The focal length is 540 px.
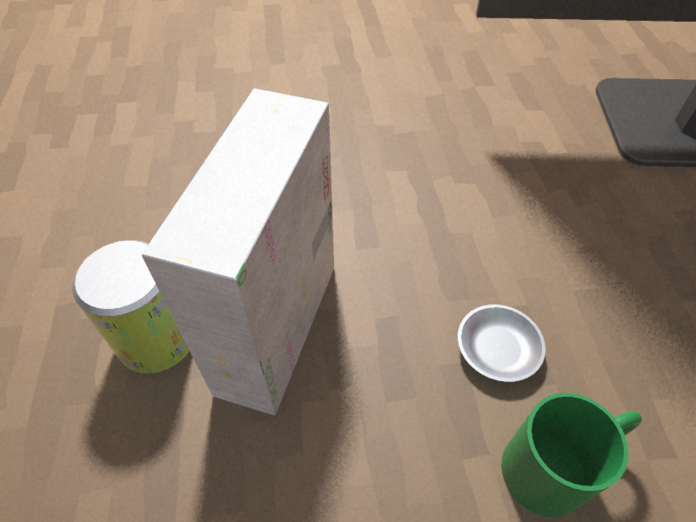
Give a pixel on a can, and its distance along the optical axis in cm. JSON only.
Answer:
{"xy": [129, 308], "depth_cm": 41.0}

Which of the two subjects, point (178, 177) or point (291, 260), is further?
point (178, 177)

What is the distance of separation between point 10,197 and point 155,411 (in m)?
0.341

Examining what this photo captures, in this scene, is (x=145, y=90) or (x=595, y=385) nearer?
(x=595, y=385)

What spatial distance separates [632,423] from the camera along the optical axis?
396 mm

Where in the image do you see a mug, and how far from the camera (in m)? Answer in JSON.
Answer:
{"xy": [567, 451], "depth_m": 0.448}

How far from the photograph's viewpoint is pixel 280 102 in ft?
1.306

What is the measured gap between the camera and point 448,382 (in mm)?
489

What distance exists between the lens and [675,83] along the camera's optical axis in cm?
74.3

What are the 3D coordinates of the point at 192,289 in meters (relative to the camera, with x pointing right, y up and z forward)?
(-0.095, -0.017, 0.328)

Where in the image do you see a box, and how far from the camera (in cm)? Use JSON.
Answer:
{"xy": [251, 248], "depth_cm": 31.7}

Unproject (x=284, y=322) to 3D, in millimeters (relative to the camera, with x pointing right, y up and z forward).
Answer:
(-50, -48, 424)

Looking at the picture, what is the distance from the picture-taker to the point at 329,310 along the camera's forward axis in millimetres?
535

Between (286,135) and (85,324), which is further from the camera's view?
(85,324)

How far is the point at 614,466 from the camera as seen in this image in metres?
0.381

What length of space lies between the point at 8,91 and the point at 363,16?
53.4 cm

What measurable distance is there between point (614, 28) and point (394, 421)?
0.736m

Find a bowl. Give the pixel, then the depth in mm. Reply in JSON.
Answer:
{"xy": [501, 343], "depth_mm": 509}

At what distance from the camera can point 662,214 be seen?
0.612 metres

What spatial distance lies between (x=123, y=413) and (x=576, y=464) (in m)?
0.388

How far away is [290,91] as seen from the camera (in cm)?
74.7
